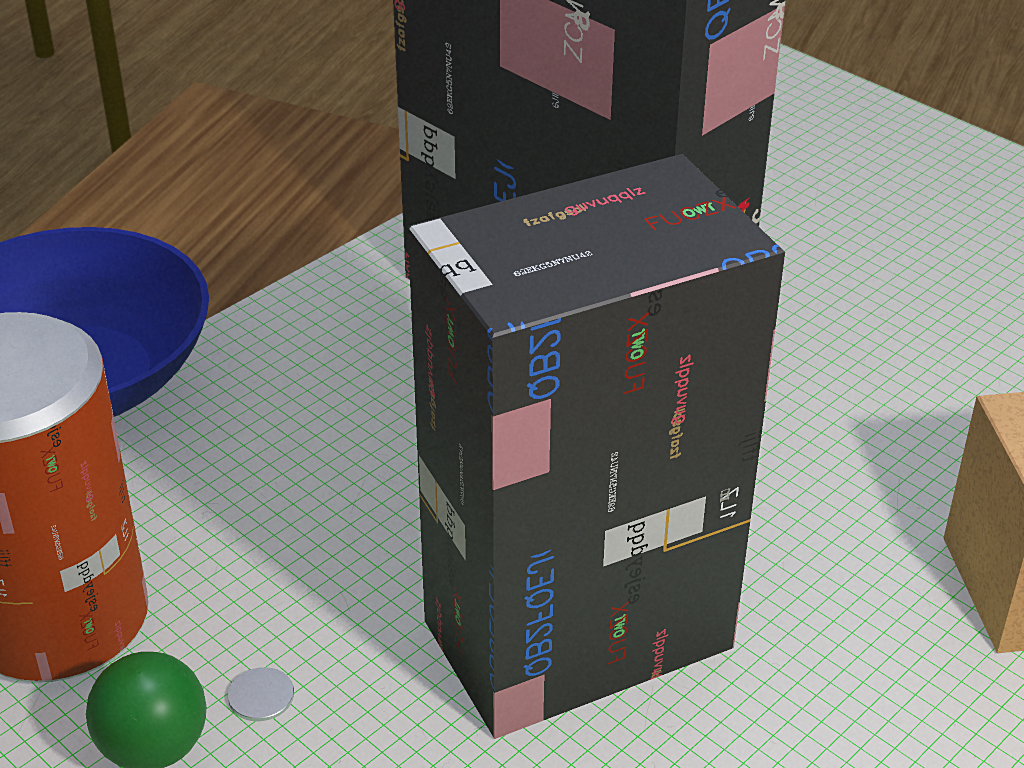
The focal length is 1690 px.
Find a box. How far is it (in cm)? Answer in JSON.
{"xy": [588, 432], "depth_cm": 51.6}
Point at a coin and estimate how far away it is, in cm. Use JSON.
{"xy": [260, 694], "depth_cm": 60.1}
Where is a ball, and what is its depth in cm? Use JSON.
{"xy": [146, 710], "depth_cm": 55.3}
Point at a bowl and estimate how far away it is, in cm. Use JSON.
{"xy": [112, 300], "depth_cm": 76.3}
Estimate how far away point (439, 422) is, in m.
0.543
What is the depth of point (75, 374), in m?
0.549
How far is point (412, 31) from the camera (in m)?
0.706
